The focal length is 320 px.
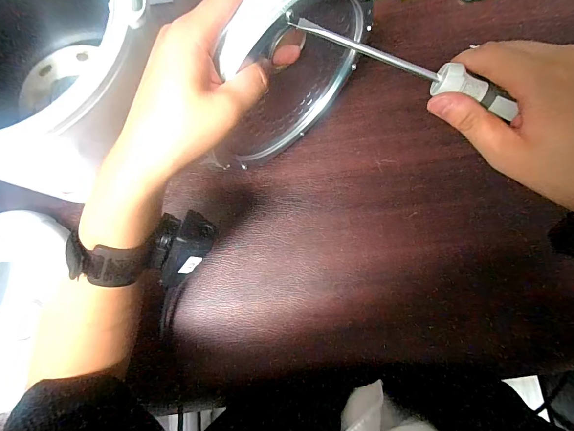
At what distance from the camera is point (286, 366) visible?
33.6 centimetres

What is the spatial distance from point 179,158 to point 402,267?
269mm

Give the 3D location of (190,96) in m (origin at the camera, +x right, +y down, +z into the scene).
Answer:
(-0.056, -0.069, 0.183)

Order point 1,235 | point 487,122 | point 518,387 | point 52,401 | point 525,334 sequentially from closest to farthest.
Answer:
point 487,122 → point 52,401 → point 525,334 → point 1,235 → point 518,387

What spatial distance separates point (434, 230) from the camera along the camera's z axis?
35.3 cm

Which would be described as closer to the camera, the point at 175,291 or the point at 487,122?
the point at 487,122

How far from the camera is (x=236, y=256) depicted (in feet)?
1.21

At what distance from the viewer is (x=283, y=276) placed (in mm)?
361

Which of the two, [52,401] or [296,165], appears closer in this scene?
[52,401]

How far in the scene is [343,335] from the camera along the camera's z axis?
0.35 m

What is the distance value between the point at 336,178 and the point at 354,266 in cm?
10.4

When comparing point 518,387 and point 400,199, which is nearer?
point 400,199

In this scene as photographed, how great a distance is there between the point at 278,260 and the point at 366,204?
121 mm

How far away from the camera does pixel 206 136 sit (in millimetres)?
194

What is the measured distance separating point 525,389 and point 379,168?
455 millimetres

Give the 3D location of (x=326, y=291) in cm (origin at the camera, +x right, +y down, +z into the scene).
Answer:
(4.4, 8.3, 35.7)

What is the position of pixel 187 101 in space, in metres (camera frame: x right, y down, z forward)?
(-0.058, -0.067, 0.184)

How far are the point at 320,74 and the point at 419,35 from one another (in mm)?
207

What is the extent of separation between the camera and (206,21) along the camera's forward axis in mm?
177

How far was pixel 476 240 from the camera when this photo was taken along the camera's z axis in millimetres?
329

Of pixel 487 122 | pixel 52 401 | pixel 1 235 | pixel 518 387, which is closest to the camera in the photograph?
pixel 487 122

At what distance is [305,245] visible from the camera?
0.37 m

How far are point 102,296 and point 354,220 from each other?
25.7cm
